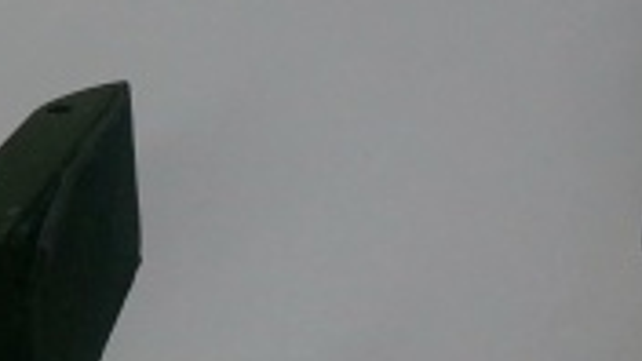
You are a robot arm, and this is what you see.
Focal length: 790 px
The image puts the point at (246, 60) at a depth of 27.4 cm.
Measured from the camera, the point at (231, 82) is 26.8 cm away.
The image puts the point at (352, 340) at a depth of 23.4 cm.
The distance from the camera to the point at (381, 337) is 23.6 cm.
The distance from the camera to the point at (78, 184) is 8.0 cm.
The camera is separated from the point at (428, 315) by 24.3 cm.
